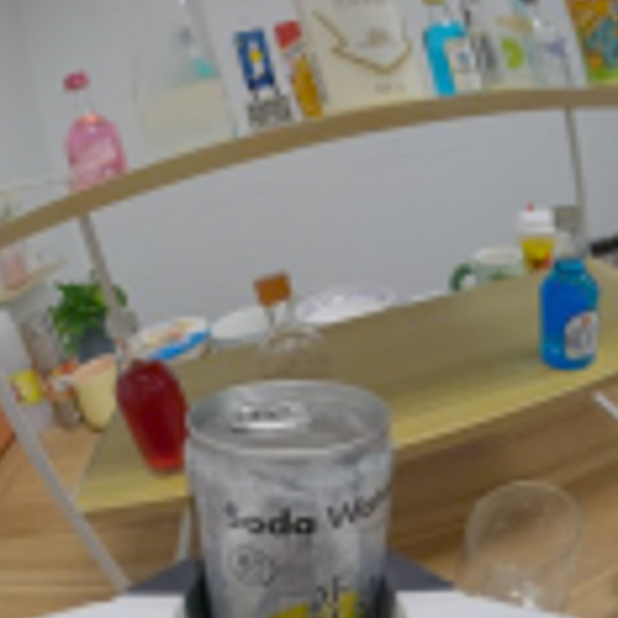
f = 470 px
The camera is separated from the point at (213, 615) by 10.0cm.
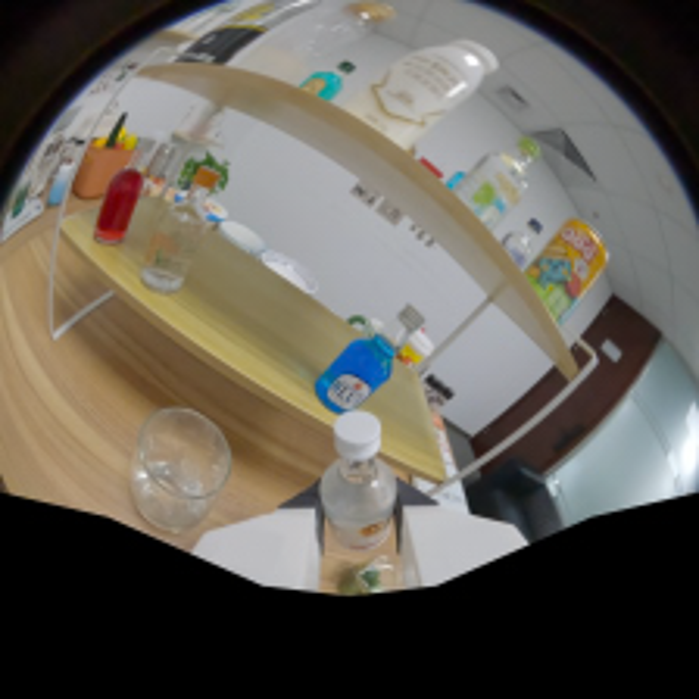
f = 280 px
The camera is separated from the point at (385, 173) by 14.3cm.
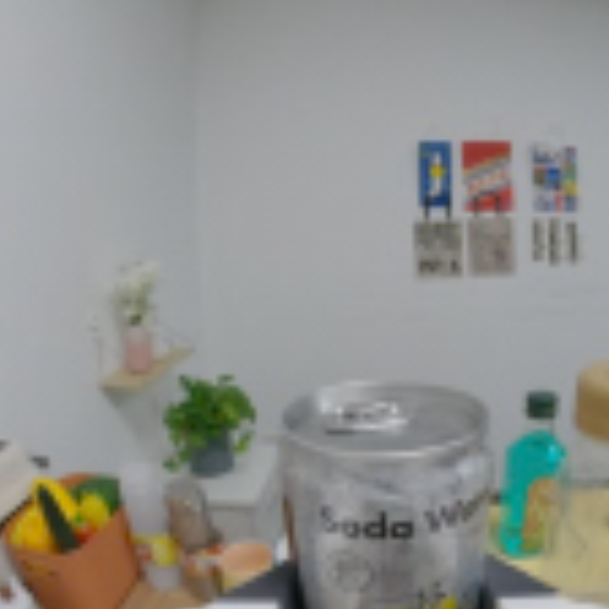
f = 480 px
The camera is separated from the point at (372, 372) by 197.7cm.
